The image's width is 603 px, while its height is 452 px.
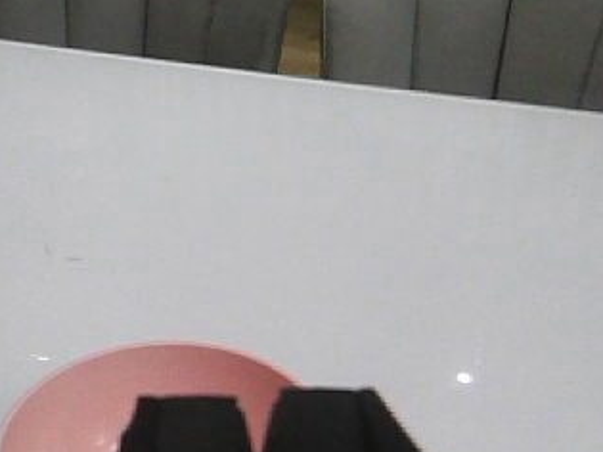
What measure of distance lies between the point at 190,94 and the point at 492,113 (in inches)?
10.83

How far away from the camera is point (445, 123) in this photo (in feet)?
2.746

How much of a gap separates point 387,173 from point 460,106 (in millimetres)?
175

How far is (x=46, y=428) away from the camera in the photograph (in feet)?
1.284

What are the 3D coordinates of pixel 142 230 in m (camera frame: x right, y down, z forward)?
(-0.108, 0.003, 0.633)

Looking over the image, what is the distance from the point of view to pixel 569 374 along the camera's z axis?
0.526 m

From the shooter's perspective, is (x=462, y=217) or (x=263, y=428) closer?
(x=263, y=428)

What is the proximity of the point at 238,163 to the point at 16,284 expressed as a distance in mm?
232

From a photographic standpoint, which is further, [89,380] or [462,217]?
[462,217]

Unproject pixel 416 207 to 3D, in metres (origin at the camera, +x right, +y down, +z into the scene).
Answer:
(0.083, -0.013, 0.687)

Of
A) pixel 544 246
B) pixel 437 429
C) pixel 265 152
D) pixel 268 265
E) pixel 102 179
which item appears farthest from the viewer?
pixel 265 152

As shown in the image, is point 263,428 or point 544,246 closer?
point 263,428

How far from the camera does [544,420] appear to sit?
1.608ft

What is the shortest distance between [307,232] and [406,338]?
0.130 meters

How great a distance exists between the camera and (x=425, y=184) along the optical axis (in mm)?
724

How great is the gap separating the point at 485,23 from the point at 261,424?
959 mm

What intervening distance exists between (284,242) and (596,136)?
1.111ft

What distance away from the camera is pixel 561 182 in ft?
2.431

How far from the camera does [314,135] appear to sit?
2.621 ft

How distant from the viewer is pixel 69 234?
0.621 metres

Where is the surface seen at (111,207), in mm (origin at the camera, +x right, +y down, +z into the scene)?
(-134, -13, 658)

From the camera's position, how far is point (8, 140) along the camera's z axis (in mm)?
750

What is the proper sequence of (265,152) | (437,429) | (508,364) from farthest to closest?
(265,152) > (508,364) > (437,429)
